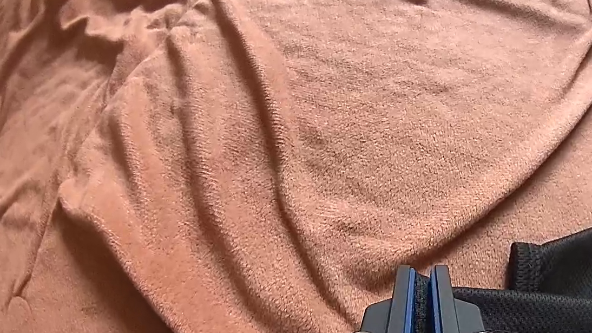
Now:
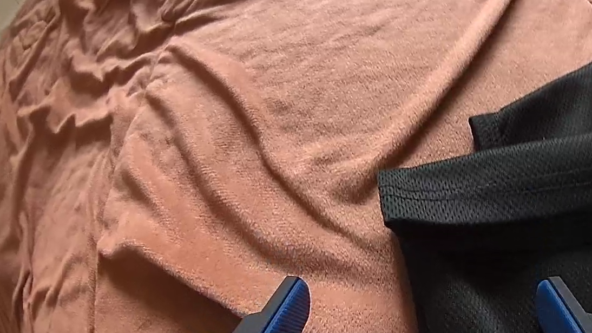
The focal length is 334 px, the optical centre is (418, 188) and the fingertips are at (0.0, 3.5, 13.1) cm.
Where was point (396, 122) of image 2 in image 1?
[438, 216]
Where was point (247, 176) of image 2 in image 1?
[252, 204]
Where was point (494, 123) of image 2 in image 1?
[538, 260]
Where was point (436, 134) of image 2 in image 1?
[474, 244]
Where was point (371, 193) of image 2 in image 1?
[390, 286]
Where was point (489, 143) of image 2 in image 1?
[526, 278]
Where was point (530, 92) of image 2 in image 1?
[575, 232]
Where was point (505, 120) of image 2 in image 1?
[548, 258]
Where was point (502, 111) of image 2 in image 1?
[547, 246]
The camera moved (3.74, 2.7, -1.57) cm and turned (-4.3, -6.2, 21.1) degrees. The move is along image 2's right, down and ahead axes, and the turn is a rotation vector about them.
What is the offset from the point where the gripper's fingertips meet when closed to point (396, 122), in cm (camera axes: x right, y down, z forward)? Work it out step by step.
Match in image 1: (438, 216)
Lens distortion: small
Corrected for the turn = (438, 216) rotated by (4.3, 6.2, -21.1) degrees = (478, 176)
Parallax in x = 478 − 396 = 82 px
Pixels from centre = 478 − 418 = 60 px
Depth = (focal length × move right − pixels from centre × move ahead) ÷ parallax = (334 × 3.74 − 60 × (-1.57)) ÷ 82 = (1249.16 − (-94.2)) ÷ 82 = 1343.36 ÷ 82 = 16.4 cm
Right of the camera = (x − centre x) × depth ÷ focal length = (396 − 418) × 16.4 ÷ 334 = -1.1 cm
Down from the camera = (y − centre y) × depth ÷ focal length = (122 − 188) × 16.4 ÷ 334 = -3.2 cm
From the fingertips = (right, down, depth) − fingertips = (-1.1, -3.2, 16.4) − (0.0, 3.5, 13.1) = (-1.1, -6.7, 3.3) cm
Is that point where the fingertips would close? no
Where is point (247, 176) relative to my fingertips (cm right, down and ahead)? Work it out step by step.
Match in image 1: (252, 204)
Lens distortion: too large to triangulate
Depth by eye ≈ 16.2 cm
Right of the camera ≈ -9.2 cm
Down from the camera ≈ -0.6 cm
From the fingertips = (right, down, depth) − fingertips = (-9.2, -0.6, 16.2) − (0.0, 3.5, 13.1) = (-9.2, -4.1, 3.1) cm
Is that point where the fingertips would close? no
